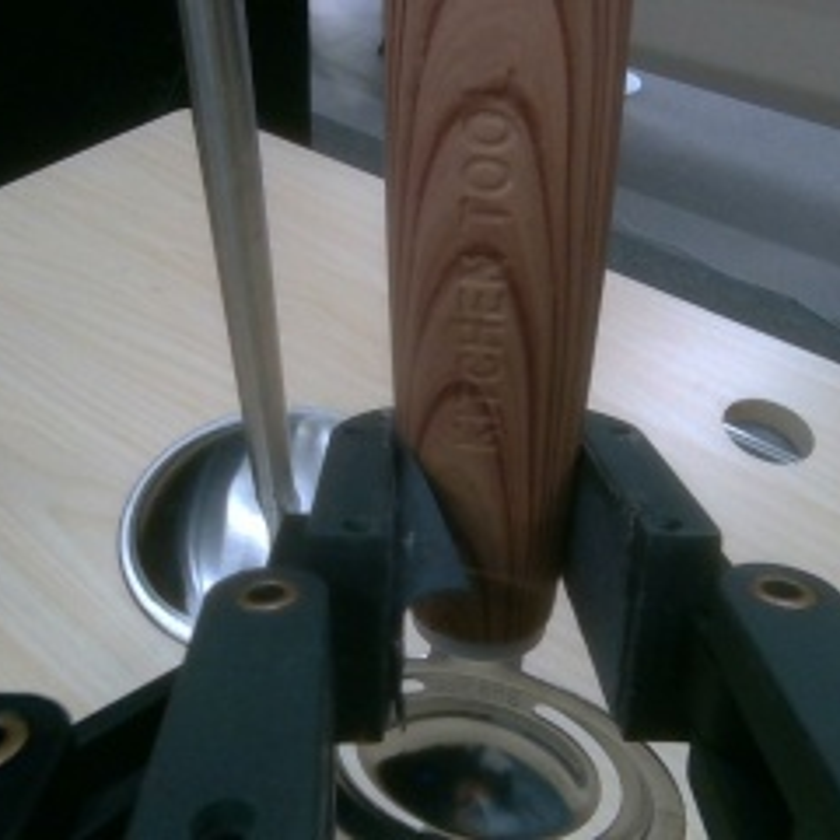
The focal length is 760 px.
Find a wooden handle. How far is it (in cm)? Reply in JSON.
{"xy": [505, 278], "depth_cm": 8.1}
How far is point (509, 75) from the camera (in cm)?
7.2
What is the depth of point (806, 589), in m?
0.070
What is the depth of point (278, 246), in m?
0.508
